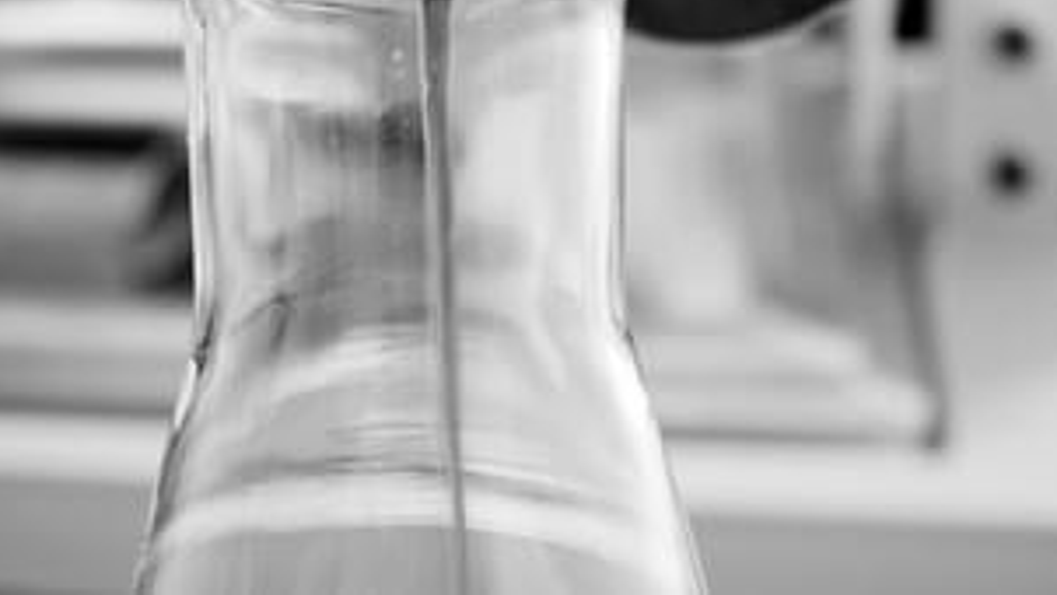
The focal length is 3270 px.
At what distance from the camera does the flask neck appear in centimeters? 36.2 cm
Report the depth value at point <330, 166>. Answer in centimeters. 36.2 cm
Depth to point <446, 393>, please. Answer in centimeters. 36.9 cm
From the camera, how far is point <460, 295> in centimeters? 36.9 cm
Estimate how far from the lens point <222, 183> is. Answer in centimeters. 36.4 cm
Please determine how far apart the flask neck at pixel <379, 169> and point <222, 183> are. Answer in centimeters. 1.8 cm
